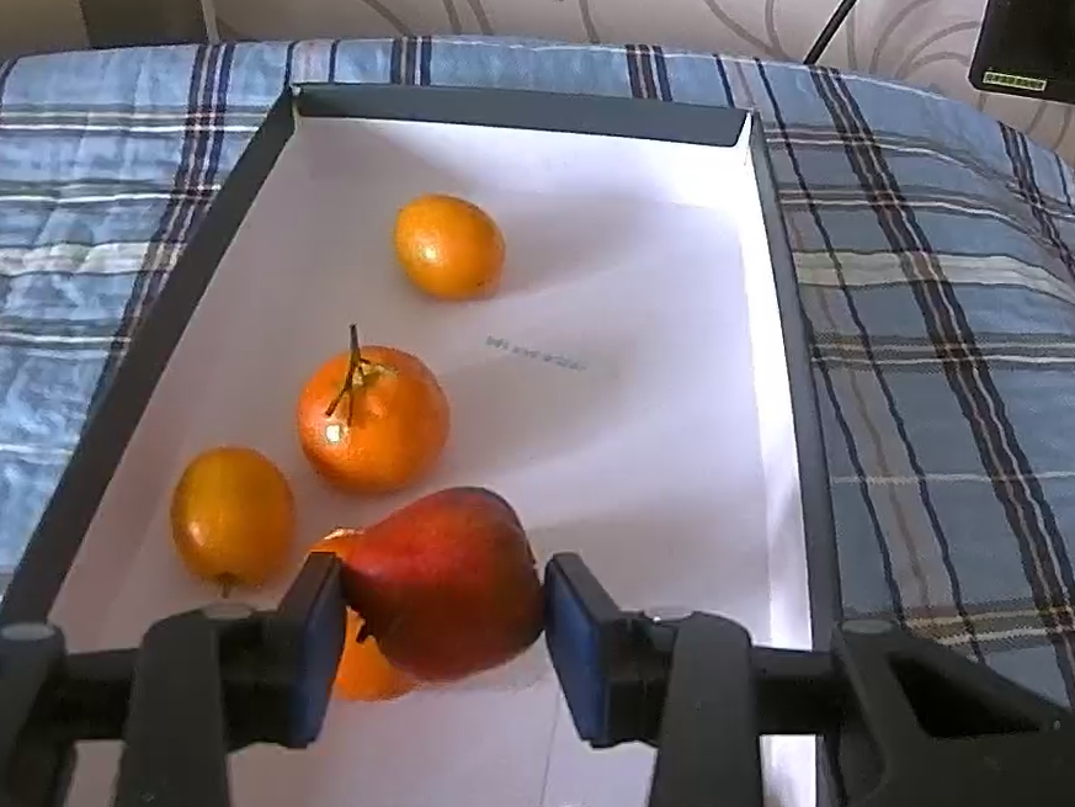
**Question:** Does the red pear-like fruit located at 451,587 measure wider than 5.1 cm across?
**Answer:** No.

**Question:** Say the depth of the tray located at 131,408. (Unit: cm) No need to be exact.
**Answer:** ~23 cm.

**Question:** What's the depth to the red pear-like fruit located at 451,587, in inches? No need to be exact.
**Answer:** ~5 in.

